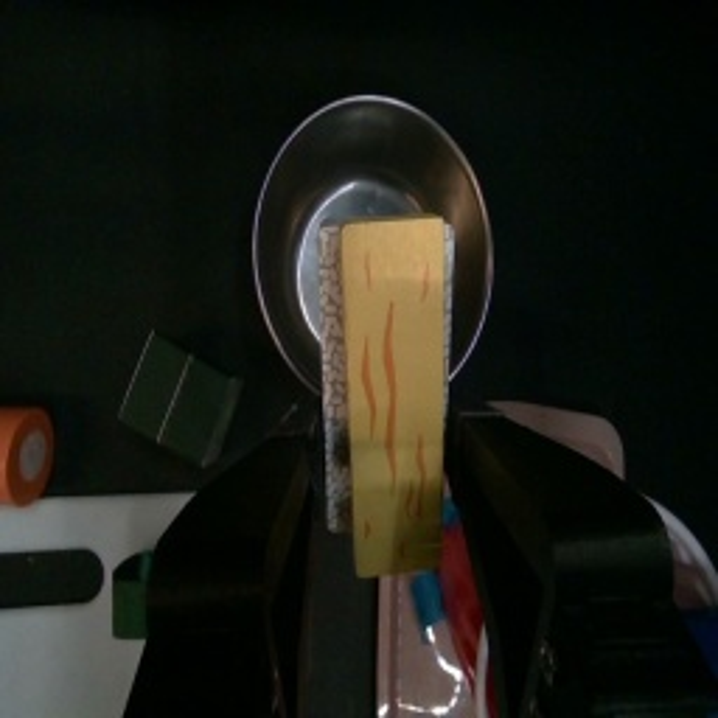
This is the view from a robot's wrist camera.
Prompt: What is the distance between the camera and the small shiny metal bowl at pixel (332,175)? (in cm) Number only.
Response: 24.2

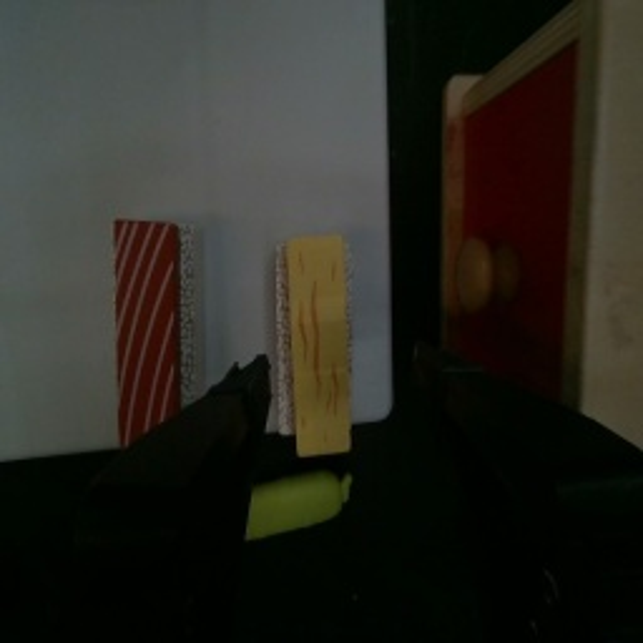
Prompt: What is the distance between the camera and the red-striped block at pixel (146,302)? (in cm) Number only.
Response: 17.3

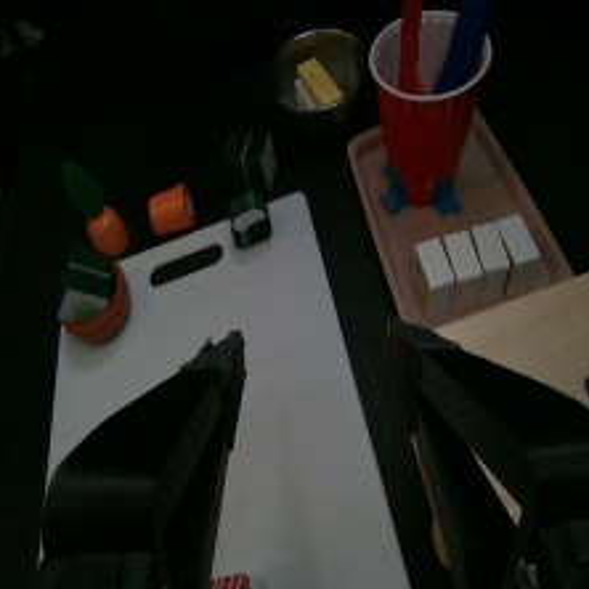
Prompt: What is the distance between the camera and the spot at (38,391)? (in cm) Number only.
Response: 40.3

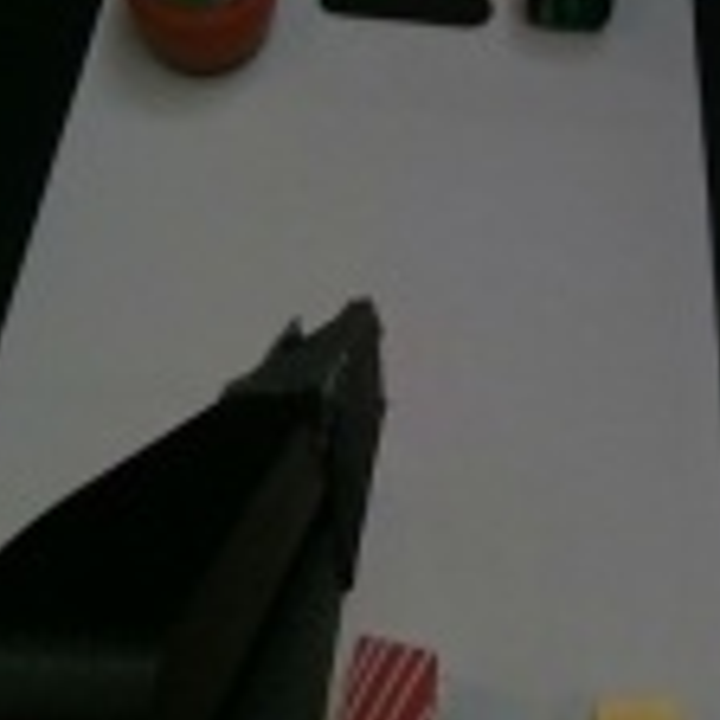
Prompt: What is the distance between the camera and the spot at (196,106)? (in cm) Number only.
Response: 44.7

